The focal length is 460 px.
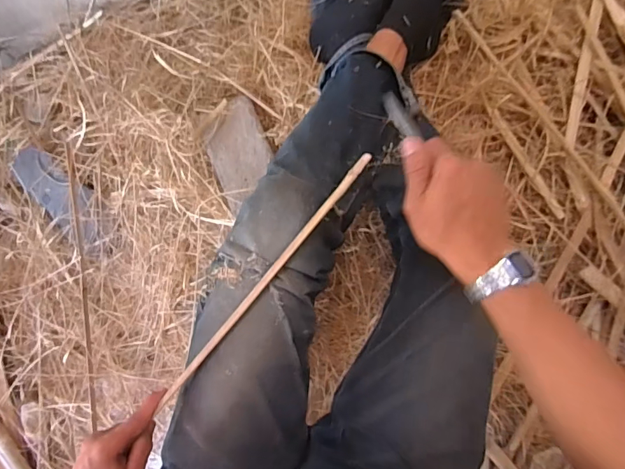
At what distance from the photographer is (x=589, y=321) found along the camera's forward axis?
2.570ft

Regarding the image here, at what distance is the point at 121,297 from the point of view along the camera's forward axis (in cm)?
84.8

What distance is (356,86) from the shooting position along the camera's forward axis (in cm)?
67.6

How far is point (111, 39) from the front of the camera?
34.94 inches

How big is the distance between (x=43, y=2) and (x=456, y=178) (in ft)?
2.744

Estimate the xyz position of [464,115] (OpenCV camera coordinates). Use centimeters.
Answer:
(24.7, -19.1, 82.0)

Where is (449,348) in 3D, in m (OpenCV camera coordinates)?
(0.151, 0.131, 0.523)

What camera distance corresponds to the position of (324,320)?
0.777 meters

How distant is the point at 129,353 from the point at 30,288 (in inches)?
8.91

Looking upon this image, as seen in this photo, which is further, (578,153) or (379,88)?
(578,153)

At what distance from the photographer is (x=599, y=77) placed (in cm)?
79.9

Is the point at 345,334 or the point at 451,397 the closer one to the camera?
the point at 451,397

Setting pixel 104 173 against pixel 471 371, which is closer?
pixel 471 371

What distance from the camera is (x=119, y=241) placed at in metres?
0.850

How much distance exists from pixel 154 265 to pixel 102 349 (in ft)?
0.636

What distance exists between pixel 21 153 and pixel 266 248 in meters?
0.678

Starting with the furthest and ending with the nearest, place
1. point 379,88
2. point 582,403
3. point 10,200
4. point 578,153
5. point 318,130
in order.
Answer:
point 10,200, point 578,153, point 379,88, point 318,130, point 582,403

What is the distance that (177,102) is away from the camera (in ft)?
2.882

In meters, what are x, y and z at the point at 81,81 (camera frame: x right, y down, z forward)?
(-0.447, -0.291, 0.871)

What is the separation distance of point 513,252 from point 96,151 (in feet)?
2.415

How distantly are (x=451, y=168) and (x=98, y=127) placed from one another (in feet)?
2.196

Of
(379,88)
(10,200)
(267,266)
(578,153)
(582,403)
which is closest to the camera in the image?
(582,403)

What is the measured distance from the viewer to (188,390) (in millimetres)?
494
